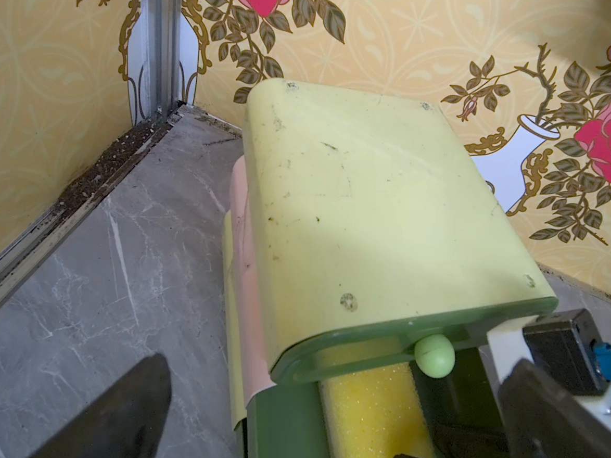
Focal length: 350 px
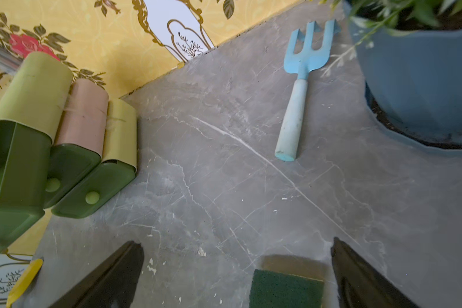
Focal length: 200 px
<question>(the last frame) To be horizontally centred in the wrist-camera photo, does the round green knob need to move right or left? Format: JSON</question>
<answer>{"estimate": "right"}</answer>
